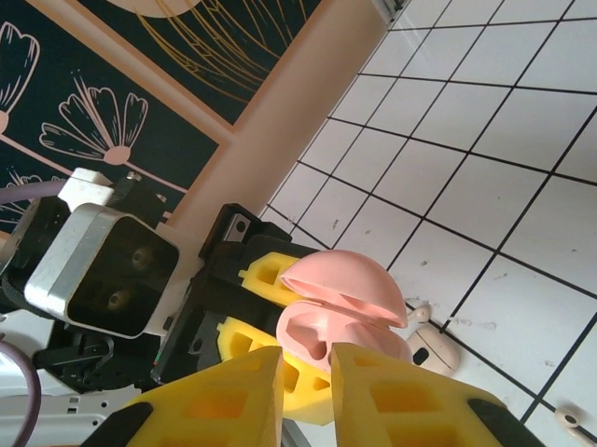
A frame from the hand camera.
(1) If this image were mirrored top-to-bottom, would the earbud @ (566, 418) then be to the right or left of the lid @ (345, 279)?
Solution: right
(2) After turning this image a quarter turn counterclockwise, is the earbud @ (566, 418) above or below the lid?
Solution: above
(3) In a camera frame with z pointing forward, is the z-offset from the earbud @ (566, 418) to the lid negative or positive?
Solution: negative
